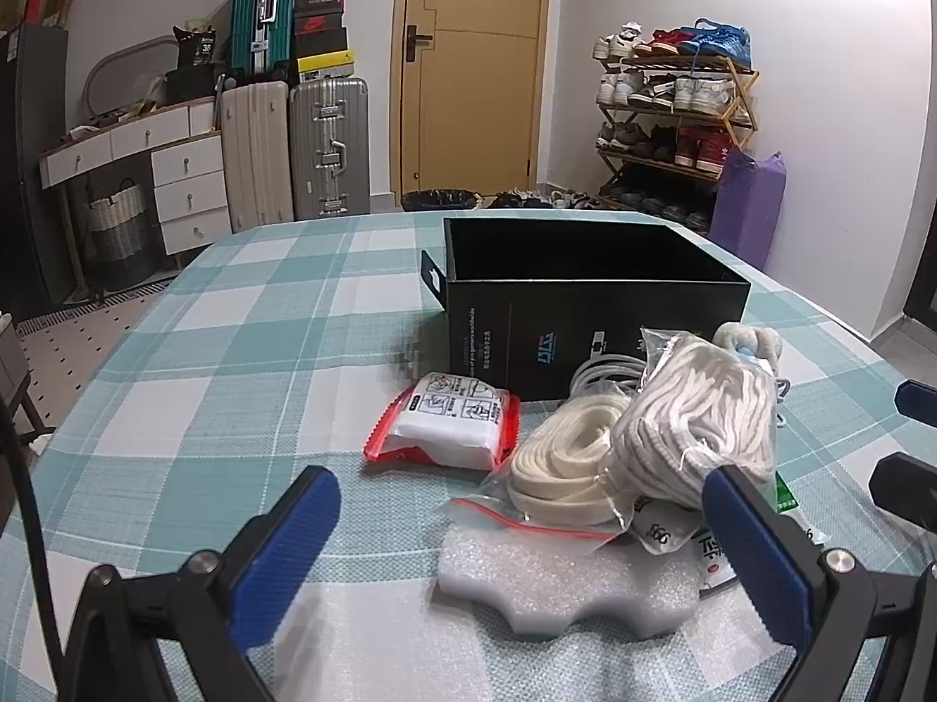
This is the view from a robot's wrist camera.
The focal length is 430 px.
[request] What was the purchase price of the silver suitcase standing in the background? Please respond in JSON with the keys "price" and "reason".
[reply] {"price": null, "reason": "The purchase price cannot be determined from the photo."}
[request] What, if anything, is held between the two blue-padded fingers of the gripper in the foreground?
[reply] Nothing
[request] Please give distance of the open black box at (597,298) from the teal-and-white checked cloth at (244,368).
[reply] 23.1 centimeters
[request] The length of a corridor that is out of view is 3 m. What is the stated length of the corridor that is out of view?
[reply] The stated length of the corridor is 3 m.
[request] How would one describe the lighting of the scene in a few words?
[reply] Indoor lighting, adequately bright
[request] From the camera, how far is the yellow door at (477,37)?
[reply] 202.4 centimeters
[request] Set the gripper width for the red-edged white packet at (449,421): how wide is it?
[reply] 6.7 centimeters
